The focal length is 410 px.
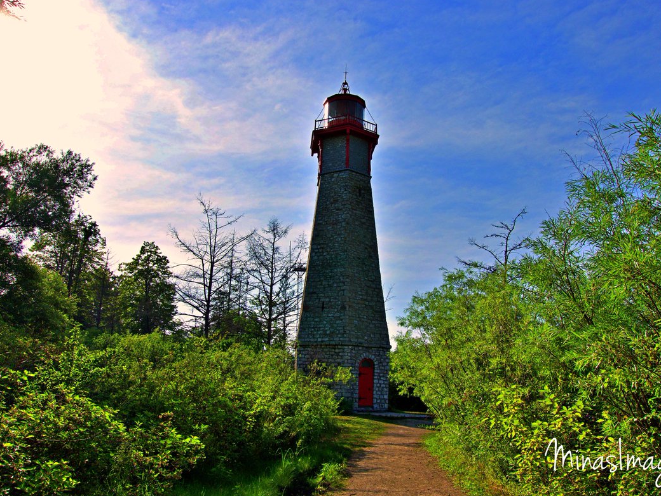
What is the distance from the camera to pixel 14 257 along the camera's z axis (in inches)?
561

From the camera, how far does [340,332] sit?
19235 millimetres

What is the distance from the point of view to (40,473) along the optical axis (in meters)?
3.45

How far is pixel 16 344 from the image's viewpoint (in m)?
7.66

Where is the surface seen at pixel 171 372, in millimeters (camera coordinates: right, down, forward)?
(-2783, 2180, 7235)

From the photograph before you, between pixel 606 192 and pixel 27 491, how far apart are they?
229 inches

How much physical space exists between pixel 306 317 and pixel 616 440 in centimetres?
1693

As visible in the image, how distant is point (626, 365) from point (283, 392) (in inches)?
274

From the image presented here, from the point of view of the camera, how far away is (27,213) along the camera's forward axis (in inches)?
578

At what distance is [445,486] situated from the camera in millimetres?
6885

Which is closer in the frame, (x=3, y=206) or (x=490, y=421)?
(x=490, y=421)

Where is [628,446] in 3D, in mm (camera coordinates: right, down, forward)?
(2524, 1675, 3502)

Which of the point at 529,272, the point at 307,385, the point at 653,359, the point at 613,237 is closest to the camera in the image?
the point at 653,359

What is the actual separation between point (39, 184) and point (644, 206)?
1809 centimetres

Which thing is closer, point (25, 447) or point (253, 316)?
point (25, 447)

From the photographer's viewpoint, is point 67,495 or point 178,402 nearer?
point 67,495

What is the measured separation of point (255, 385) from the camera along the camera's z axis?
29.9ft

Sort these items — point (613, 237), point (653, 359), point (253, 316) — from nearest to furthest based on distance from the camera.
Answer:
1. point (653, 359)
2. point (613, 237)
3. point (253, 316)

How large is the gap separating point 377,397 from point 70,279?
22.8 m

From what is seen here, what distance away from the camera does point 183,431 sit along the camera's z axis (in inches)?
246

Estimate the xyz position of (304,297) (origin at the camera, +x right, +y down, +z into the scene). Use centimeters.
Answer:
(-132, 246, 2064)

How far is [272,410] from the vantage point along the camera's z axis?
775cm

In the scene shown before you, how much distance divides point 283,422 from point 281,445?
2.00 ft
